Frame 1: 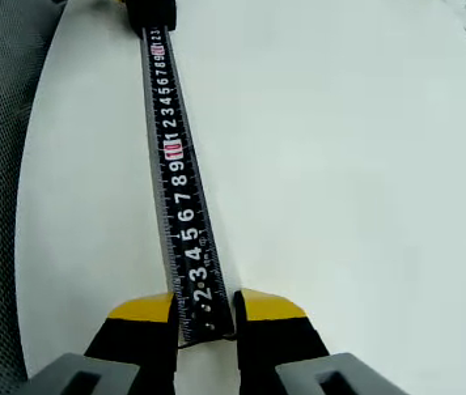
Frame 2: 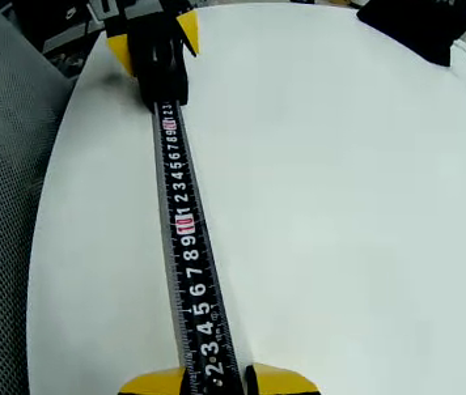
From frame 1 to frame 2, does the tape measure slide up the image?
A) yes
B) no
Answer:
B
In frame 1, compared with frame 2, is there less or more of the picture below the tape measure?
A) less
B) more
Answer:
B
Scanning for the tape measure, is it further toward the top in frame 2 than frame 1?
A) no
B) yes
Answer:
A
